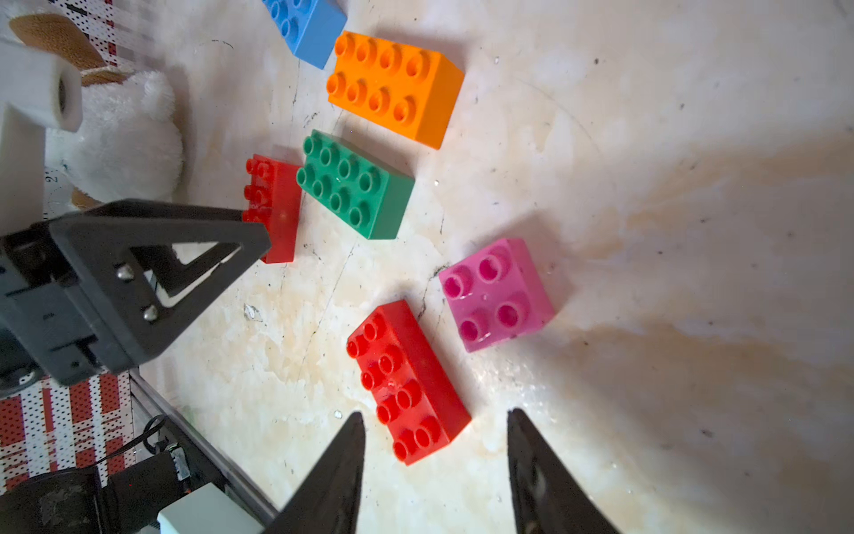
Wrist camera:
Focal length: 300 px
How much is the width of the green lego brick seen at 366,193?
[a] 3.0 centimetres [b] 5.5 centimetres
a
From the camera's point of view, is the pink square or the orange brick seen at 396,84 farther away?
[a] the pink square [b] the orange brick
b
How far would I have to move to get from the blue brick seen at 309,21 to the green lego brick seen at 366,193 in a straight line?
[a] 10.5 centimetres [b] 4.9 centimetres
a
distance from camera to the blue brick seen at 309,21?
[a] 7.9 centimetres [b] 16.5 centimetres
b
